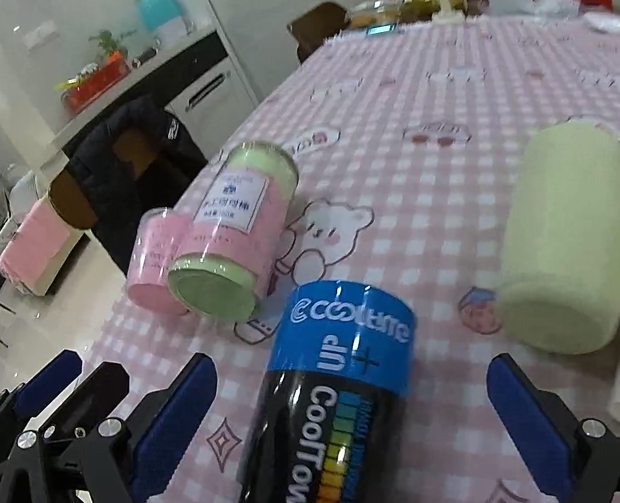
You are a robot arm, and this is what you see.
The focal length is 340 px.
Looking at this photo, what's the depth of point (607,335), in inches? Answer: 4.0
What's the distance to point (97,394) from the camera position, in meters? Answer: 0.120
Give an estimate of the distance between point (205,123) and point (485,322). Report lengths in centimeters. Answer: 137.5
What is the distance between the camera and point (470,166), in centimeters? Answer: 25.7
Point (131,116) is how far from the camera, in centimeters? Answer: 85.6
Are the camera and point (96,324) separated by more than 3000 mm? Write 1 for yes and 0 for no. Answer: 0
